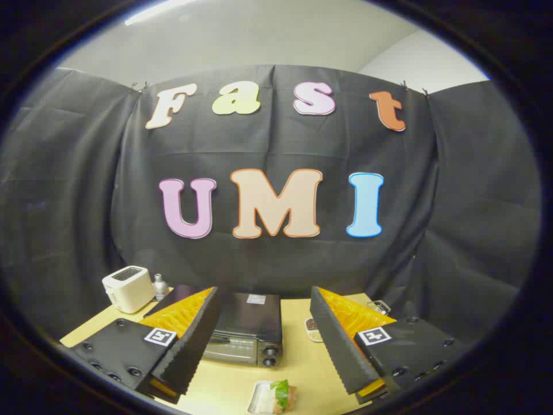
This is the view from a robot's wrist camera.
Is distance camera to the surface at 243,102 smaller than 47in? Yes.
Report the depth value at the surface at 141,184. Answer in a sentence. From the viewpoint of this photo, the surface at 141,184 is 31in away.
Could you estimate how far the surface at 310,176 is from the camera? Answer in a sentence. Looking through the camera, the surface at 310,176 is about 29in away.
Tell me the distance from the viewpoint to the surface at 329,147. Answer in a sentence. From the lens, the surface at 329,147 is about 29in away.
